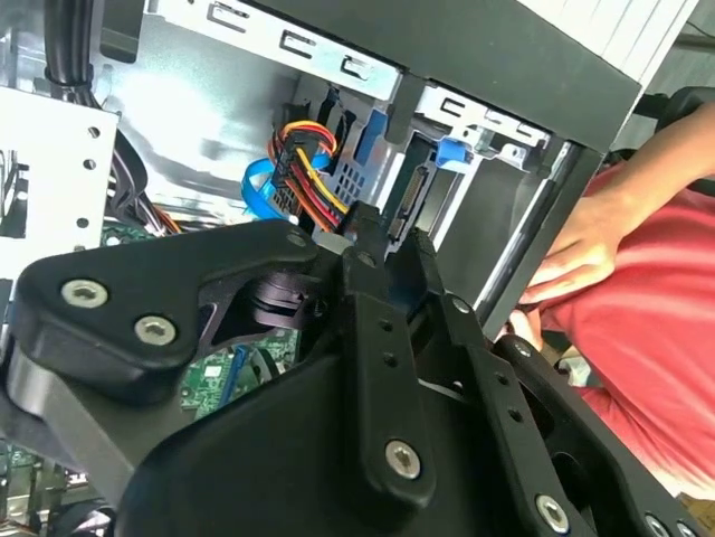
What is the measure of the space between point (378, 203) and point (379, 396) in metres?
0.151

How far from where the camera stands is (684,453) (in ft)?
2.201

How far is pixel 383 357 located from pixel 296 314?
35 mm

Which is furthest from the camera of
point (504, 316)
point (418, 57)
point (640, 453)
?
point (640, 453)

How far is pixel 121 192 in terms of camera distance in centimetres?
19.6

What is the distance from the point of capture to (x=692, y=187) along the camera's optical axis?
2.343 feet

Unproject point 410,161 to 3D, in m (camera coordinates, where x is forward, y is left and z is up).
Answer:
(0.209, -0.026, 0.049)

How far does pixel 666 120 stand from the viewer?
62.7 centimetres

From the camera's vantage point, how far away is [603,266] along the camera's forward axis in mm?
471

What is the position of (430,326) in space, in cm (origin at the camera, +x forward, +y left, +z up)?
(12.0, -2.0, -1.6)

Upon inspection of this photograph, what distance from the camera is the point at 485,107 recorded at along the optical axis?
0.601ft

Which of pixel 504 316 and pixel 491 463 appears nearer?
pixel 491 463

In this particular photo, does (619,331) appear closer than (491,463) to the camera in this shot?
No

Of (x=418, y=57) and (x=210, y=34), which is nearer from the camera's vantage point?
(x=210, y=34)

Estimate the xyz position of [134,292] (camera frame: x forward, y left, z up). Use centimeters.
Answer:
(7.3, 3.7, -0.4)

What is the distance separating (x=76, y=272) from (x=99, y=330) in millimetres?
14

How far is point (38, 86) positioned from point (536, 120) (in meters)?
0.224

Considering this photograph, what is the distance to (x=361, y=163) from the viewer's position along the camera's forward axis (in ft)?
0.761

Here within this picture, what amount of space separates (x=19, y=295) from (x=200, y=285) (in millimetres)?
28

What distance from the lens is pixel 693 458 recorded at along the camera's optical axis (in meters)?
0.664

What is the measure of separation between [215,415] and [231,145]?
0.921 ft

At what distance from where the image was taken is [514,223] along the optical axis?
9.51 inches

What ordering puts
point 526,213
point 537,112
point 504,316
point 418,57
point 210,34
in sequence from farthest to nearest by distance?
point 504,316 → point 526,213 → point 537,112 → point 418,57 → point 210,34
